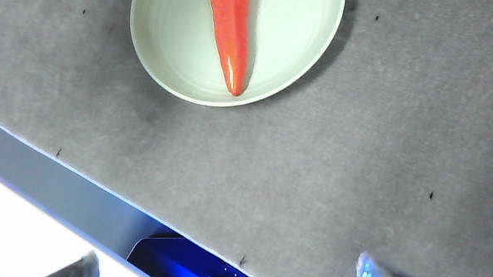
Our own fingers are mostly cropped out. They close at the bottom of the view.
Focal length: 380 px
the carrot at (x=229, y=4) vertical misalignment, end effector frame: 11 cm up.
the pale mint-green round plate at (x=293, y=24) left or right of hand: Right.
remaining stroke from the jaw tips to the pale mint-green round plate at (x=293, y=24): 27 cm.
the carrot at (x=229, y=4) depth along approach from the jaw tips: 27 cm.
